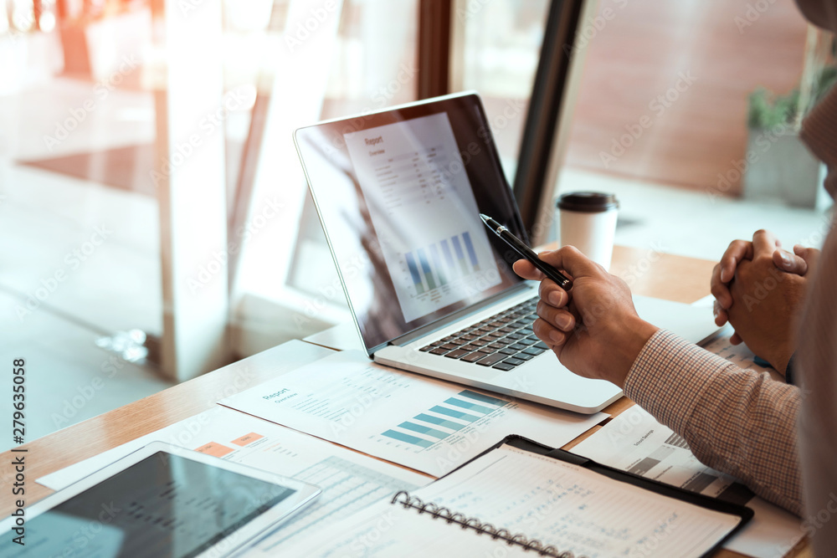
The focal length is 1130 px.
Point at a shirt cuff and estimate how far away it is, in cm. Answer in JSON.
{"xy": [671, 378], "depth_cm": 99.4}
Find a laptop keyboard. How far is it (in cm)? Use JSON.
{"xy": [495, 340], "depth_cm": 123.2}
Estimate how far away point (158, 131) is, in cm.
182.6
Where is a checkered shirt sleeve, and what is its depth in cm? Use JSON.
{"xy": [723, 413], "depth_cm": 97.6}
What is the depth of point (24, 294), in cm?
168.7
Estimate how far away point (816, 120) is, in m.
0.817
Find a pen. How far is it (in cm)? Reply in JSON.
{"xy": [526, 253], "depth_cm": 111.4}
